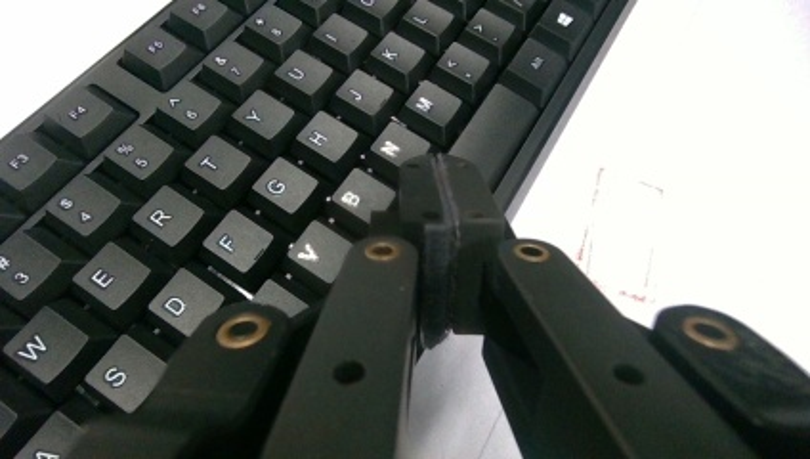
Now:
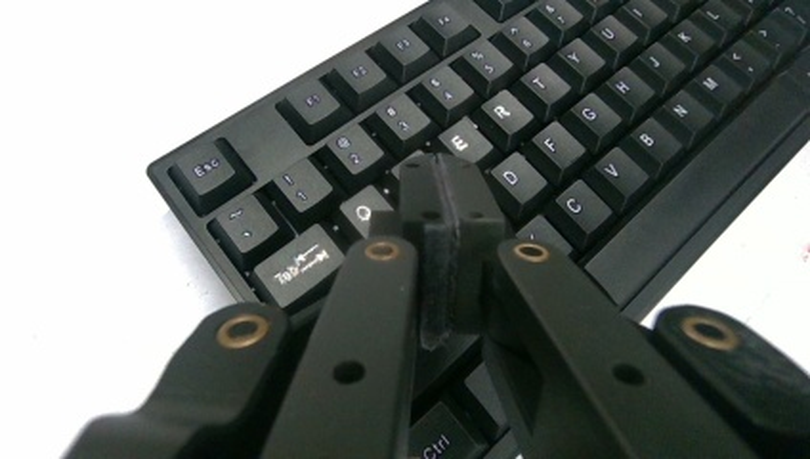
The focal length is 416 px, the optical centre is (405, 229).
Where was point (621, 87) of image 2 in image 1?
[315, 139]
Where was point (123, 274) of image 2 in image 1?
out of view
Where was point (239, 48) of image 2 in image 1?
out of view
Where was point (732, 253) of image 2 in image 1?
hidden
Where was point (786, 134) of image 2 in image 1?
[518, 141]
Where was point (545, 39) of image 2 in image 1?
[214, 103]
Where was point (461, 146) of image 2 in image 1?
[104, 283]
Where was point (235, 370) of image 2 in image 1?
on the gripper
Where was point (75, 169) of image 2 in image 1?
out of view
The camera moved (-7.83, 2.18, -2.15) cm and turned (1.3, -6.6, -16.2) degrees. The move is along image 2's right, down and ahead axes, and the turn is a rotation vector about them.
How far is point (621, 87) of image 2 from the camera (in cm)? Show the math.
In image 1: (315, 139)
Lens distortion: small
Corrected for the turn = (315, 139) rotated by (-1.3, 6.6, 16.2) degrees = (390, 136)
Disparity in x = 390 - 621 = -231 px
Pixels from centre = 390 - 405 = -15 px
Depth = (focal length * move right - pixels from centre * move ahead) / disparity = (416 * (-7.83) - (-15) * (-2.15)) / (-231) = (-3257.28 - 32.25) / (-231) = -3289.53 / (-231) = 14.2 cm
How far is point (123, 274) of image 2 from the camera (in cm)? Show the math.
In image 1: out of view, so can't triangulate
Depth by eye: about 12.6 cm
